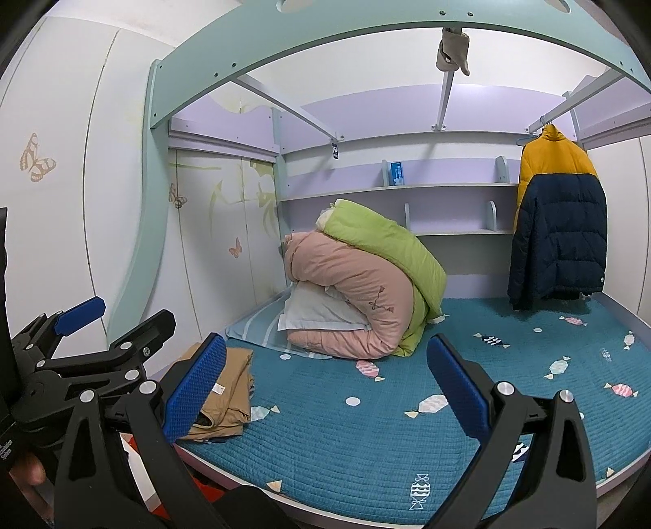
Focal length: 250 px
the depth at the spot at pixel [164, 184] in mm? Tell me briefly.

Maybe 737 millimetres.

the depth at the spot at pixel [370, 64] in mm? Tell me briefly.

Maybe 1114 millimetres.

the depth at the spot at pixel [430, 84] in mm? Tell me briefly.

Maybe 1024 millimetres.

